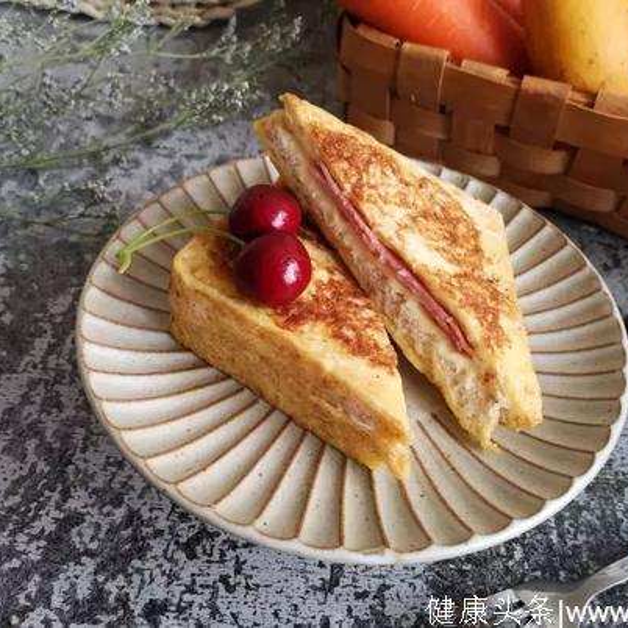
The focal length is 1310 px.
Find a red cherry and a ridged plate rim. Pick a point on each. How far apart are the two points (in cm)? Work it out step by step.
Red cherry: pixel (274, 269), depth ≈ 46.4 cm
Ridged plate rim: pixel (352, 553), depth ≈ 42.6 cm
Gap in the image plane ≈ 9.8 cm
Depth gap = 46.4 - 42.6 = 3.8 cm
Distance = √(gap in the image plane² + depth gap²) = √(9.8² + 3.8²) = 10.5 cm
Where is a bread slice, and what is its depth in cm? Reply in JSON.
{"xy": [417, 263], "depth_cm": 48.9}
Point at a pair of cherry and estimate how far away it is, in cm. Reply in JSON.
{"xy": [269, 246], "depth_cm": 46.7}
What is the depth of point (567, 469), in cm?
45.9
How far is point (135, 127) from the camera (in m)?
0.626
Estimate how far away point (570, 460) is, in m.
0.463
